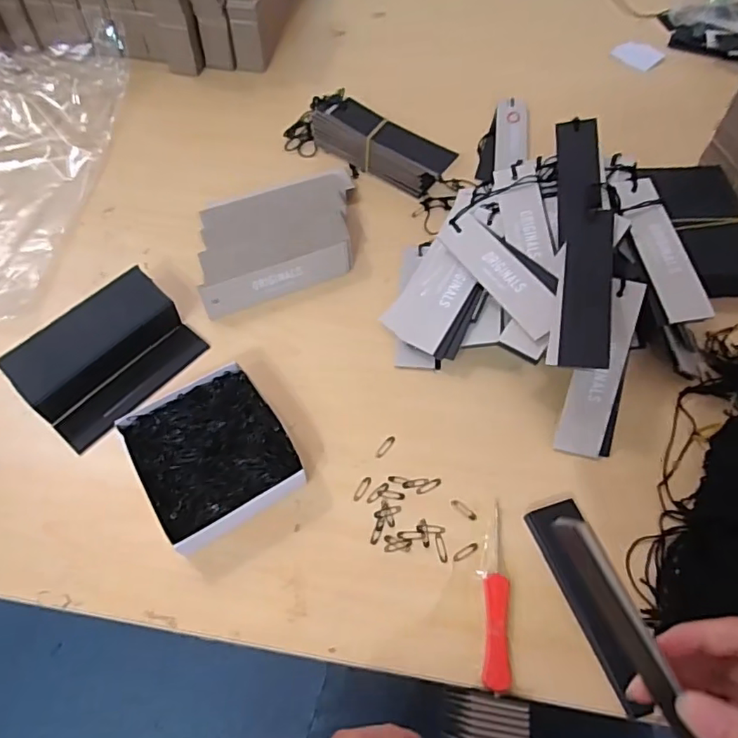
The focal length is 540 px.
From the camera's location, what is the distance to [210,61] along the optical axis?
24.41 inches

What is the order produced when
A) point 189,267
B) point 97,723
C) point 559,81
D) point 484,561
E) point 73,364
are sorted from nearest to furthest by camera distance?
point 484,561, point 73,364, point 189,267, point 559,81, point 97,723

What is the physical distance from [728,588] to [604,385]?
14.3cm

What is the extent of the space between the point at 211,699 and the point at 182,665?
7.9 centimetres

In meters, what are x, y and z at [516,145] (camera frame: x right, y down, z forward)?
(0.149, -0.225, 0.565)

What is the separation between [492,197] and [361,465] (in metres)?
0.24

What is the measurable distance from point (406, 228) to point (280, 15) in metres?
0.35

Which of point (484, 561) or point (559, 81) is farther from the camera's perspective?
point (559, 81)

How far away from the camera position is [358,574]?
13.68 inches

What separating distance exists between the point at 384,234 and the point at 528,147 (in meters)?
0.19

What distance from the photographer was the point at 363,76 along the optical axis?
2.086ft

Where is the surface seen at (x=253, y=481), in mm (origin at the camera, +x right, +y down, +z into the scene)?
(-77, 75, 356)

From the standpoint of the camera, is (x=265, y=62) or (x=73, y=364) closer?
(x=73, y=364)

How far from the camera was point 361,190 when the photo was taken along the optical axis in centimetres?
52.7

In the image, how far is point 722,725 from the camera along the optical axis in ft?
0.73

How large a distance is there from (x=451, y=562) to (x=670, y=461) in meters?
0.17

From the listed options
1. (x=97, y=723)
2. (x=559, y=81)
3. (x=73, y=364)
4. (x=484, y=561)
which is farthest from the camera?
(x=97, y=723)

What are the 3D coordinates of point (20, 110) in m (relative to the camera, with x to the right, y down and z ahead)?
(-0.359, -0.265, 0.558)

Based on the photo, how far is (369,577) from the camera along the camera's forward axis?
1.138 feet

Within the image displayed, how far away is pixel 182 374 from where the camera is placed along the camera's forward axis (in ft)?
1.37

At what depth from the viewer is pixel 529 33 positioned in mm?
671

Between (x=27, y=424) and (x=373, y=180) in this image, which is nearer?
(x=27, y=424)

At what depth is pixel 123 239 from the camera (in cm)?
49.3
